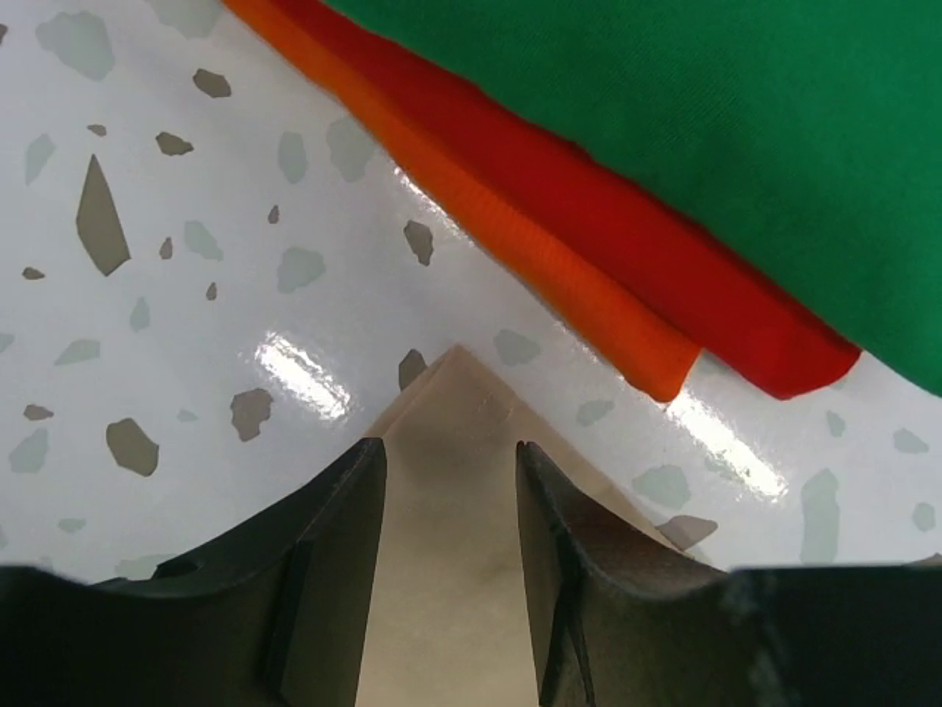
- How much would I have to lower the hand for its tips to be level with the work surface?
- The drop is 23 mm.
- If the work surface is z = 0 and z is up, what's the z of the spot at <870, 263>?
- It's 60 mm up.
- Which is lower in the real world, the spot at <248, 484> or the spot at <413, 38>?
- The spot at <248, 484> is lower.
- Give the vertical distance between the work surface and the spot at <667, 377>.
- It's 24 mm up.
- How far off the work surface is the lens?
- The camera is at 166 mm.
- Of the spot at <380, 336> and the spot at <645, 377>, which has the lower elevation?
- It's the spot at <380, 336>.
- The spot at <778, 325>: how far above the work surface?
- It's 32 mm up.
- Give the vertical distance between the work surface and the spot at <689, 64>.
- It's 72 mm up.
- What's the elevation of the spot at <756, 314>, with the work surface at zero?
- It's 32 mm up.
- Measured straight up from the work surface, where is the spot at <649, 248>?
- Its height is 35 mm.
